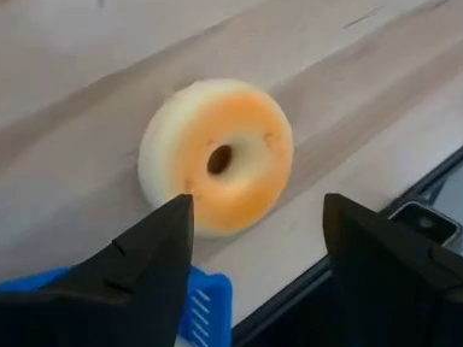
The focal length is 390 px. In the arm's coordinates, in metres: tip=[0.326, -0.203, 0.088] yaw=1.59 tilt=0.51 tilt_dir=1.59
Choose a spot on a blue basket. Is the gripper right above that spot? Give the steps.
Blue basket: at (205, 321)
Spot straight below the gripper: (161, 129)
Gap right in the picture ≈ 0.002 m
Gap up in the picture ≈ -0.081 m
Picture right, in the arm's axes = (cos(yaw), sin(yaw)) = (cos(1.59), sin(1.59)) = (-0.019, 1.000)
Picture up, in the arm's axes = (-sin(yaw), cos(yaw)) = (-1.000, -0.019)
Move = gap right × picture right + gap up × picture up = 0.002 × (-0.019, 1.000) + (-0.081) × (-1.000, -0.019) = (0.081, 0.004) m
Target = tip + move = (0.326, -0.203) + (0.081, 0.004) = (0.407, -0.199) m
Distance to move = √(0.081² + 0.004²) = 0.081 m
Lined up (within 0.02 m)? 0.081 ≥ 0.02, so no
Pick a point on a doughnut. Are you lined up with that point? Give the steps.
Doughnut: at (216, 143)
Spot straight below the gripper: (161, 129)
Gap right in the picture ≈ 0.024 m
Gap up in the picture ≈ -0.008 m
Picture right, in the arm's axes = (cos(yaw), sin(yaw)) = (cos(1.59), sin(1.59)) = (-0.019, 1.000)
Picture up, in the arm's axes = (-sin(yaw), cos(yaw)) = (-1.000, -0.019)
Move = gap right × picture right + gap up × picture up = 0.024 × (-0.019, 1.000) + (-0.008) × (-1.000, -0.019) = (0.008, 0.024) m
Target = tip + move = (0.326, -0.203) + (0.008, 0.024) = (0.334, -0.179) m
Distance to move = √(0.008² + 0.024²) = 0.025 m
Lined up (within 0.02 m)? 0.025 ≥ 0.02, so no
